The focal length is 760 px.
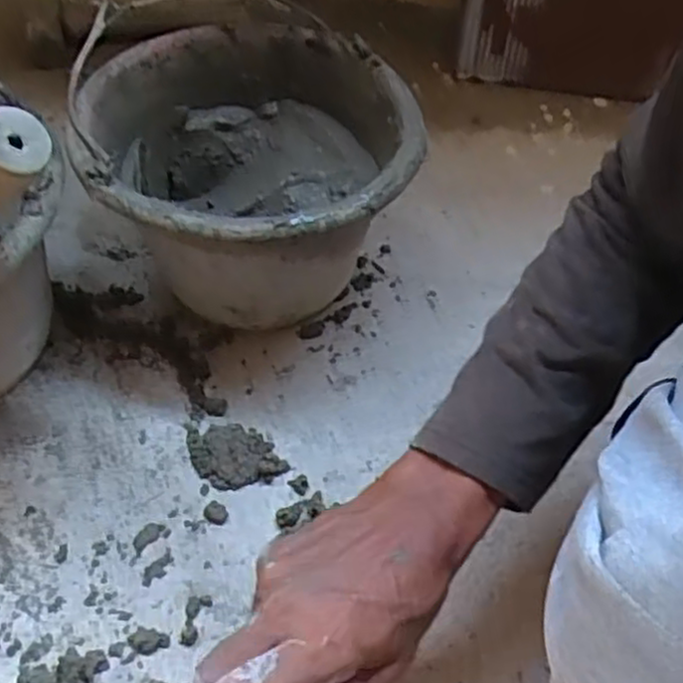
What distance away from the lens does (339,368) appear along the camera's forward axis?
23.92 inches

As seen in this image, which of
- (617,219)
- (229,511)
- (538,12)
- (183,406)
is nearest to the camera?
(617,219)

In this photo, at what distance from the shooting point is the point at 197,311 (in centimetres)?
62.6

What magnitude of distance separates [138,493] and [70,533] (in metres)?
0.052

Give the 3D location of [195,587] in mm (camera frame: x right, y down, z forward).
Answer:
(-96, 162, 500)

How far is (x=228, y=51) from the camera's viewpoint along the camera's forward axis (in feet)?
2.123

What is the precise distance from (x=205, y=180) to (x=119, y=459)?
25.6cm

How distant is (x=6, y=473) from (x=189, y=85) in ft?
1.125

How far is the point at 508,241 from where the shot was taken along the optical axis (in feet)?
2.319

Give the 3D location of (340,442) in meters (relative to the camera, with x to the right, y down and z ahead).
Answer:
(-0.001, 0.076, 0.568)

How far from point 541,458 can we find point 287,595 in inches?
5.59

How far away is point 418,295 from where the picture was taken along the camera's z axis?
0.661 metres

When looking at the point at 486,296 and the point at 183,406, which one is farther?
the point at 486,296

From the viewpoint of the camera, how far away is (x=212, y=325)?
0.626 meters

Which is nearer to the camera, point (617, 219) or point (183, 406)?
point (617, 219)

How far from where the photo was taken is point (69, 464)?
21.94 inches

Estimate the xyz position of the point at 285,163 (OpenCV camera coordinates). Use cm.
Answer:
(-4.6, -14.6, 62.9)

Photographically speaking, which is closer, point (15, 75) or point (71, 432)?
point (71, 432)

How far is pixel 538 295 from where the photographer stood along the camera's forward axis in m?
0.410

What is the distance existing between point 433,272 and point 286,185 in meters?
0.154

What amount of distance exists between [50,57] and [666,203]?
764 millimetres

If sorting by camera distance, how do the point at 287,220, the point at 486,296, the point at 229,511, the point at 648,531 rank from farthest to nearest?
1. the point at 486,296
2. the point at 229,511
3. the point at 287,220
4. the point at 648,531

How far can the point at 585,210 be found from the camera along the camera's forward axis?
0.408m
